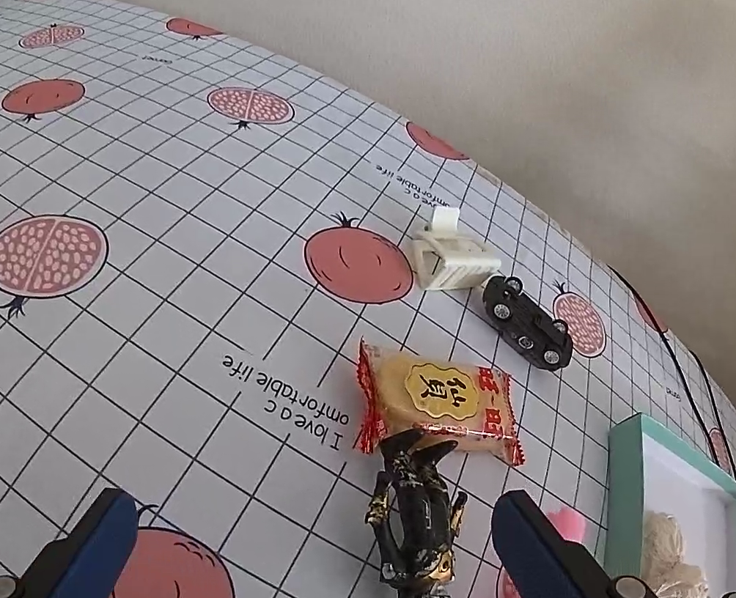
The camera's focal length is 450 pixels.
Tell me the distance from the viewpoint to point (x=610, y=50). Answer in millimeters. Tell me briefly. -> 363 mm or so.
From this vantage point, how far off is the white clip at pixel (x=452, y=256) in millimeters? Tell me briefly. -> I'd estimate 270 mm.
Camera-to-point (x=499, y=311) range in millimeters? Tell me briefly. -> Somewhere near 277 mm.
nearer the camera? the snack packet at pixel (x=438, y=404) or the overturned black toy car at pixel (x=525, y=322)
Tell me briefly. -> Pretty sure it's the snack packet.
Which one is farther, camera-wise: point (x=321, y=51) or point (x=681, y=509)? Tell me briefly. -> Point (x=321, y=51).
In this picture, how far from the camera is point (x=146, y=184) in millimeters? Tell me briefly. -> 251 mm from the camera.
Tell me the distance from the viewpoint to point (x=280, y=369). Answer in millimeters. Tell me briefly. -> Maybe 213 mm.
